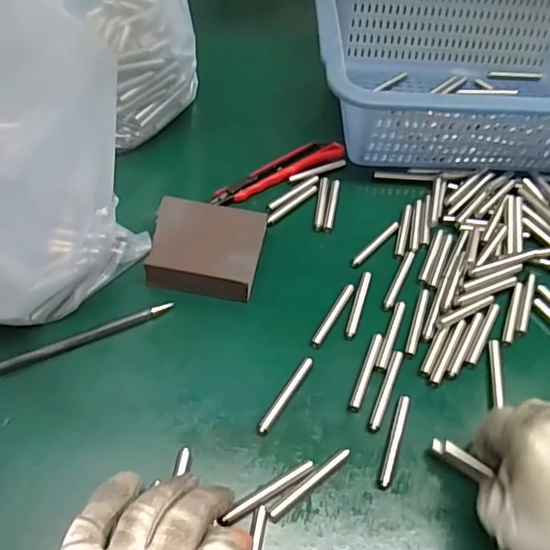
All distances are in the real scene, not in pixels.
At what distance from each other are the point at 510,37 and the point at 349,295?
0.389m

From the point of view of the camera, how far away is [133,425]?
0.325 m

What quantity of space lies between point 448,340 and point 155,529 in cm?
22.6

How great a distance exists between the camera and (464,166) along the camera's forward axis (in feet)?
1.590

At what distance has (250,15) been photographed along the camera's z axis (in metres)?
0.847

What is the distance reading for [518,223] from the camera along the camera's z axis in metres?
0.438

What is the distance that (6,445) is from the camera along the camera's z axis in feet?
1.024

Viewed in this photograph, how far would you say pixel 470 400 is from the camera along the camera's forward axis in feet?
1.150

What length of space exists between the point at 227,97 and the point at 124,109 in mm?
159

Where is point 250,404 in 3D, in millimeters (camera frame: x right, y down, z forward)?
(-16, 81, 339)

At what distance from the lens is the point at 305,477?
1.008ft

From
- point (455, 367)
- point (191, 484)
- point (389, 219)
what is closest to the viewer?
point (191, 484)

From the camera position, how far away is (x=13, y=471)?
0.996ft

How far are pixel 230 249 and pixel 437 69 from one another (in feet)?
1.176

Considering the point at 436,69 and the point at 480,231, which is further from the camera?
the point at 436,69

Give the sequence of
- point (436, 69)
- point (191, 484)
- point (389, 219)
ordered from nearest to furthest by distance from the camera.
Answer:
point (191, 484)
point (389, 219)
point (436, 69)

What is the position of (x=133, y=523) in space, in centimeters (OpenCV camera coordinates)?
(-6.5, 11.4, 24.7)

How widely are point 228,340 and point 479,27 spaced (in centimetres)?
45.4

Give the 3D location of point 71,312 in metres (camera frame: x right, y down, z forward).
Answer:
(-0.141, 0.026, 0.374)

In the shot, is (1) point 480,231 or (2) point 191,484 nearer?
(2) point 191,484

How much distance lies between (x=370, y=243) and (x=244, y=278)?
4.42 inches

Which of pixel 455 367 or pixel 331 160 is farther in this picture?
pixel 331 160

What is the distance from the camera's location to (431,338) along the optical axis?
0.374m
